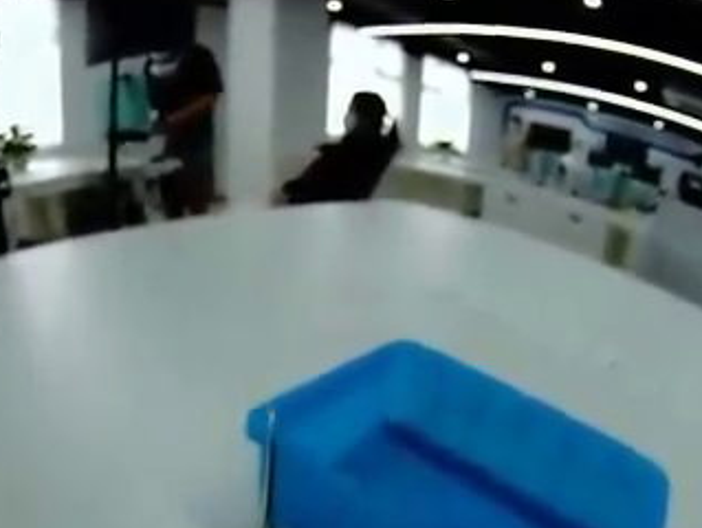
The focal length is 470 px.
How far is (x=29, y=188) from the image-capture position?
1.683 metres

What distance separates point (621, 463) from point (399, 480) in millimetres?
117

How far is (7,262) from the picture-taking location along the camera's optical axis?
51.2 cm

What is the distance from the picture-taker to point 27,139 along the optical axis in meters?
2.522

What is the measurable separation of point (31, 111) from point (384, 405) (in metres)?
4.447

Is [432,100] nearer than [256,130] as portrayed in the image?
No

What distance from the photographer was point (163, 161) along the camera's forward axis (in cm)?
219.5

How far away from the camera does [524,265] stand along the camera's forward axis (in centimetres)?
73.6

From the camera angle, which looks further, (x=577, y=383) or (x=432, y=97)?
(x=432, y=97)

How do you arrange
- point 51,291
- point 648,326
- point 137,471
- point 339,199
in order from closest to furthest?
point 137,471
point 51,291
point 648,326
point 339,199

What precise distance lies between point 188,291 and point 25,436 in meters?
0.253

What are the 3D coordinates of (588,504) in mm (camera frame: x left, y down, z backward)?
(-128, 111, -193)

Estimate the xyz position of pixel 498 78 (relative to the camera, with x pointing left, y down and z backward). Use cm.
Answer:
(-207.8, -260.1, -584.4)

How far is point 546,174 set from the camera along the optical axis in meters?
5.224

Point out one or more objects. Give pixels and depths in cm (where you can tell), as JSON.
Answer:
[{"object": "tweezers", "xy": [265, 504]}, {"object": "container", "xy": [469, 504], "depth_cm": 20.8}]

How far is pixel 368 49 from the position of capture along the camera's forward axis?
5.320 metres

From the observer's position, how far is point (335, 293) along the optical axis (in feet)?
1.581

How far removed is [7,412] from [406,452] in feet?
0.809
